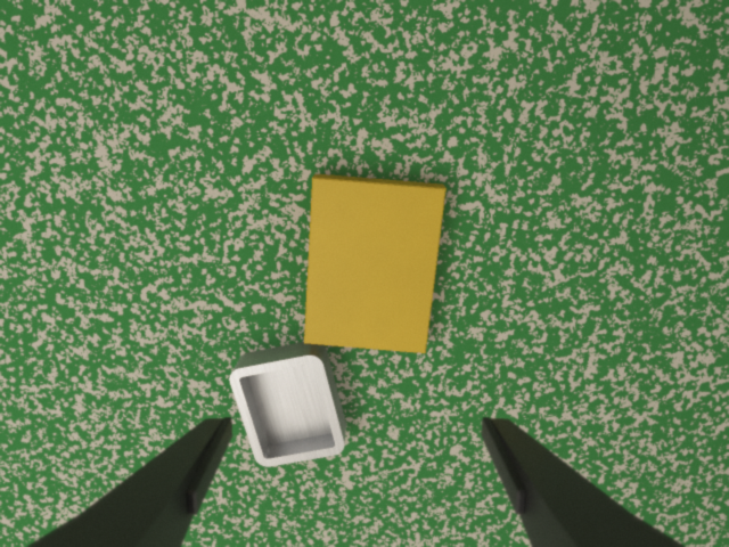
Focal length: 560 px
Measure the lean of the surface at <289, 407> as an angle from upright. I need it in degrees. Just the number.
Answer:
90
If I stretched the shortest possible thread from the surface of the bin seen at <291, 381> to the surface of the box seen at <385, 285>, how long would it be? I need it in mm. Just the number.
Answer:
5
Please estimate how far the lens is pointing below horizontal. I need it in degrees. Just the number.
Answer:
72
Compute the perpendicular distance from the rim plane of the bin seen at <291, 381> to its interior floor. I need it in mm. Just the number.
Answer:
17
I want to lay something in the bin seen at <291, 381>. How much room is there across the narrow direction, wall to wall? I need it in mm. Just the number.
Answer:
50
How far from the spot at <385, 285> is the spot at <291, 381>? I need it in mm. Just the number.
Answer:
97
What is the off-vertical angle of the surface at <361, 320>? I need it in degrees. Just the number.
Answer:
90
